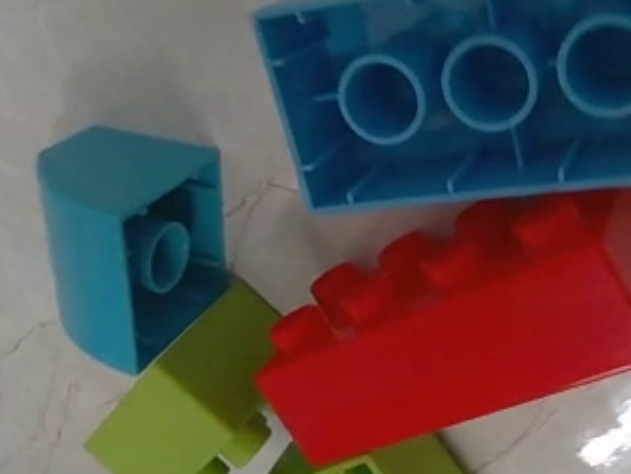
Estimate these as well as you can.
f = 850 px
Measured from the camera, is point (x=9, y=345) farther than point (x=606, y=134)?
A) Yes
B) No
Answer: A)
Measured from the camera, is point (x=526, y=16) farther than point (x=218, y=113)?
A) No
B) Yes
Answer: A)
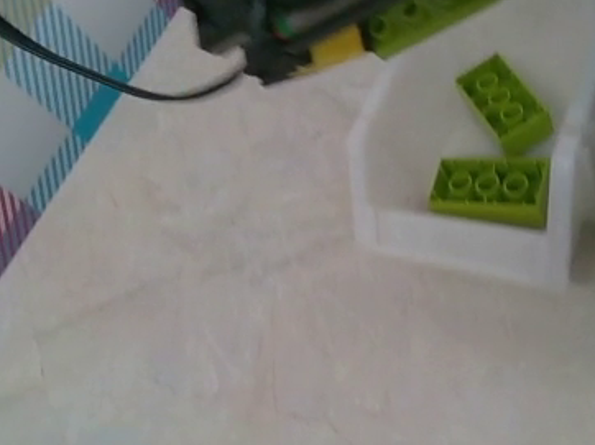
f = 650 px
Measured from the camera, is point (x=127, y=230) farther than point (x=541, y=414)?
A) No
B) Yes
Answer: B)
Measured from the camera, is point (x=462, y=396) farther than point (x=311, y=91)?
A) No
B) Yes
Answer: A)
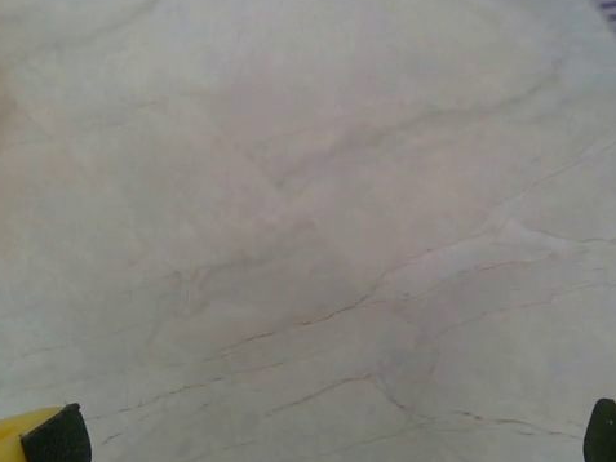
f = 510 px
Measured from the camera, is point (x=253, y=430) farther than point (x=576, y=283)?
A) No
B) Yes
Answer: A)
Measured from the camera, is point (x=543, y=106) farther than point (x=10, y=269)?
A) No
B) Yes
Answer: B)
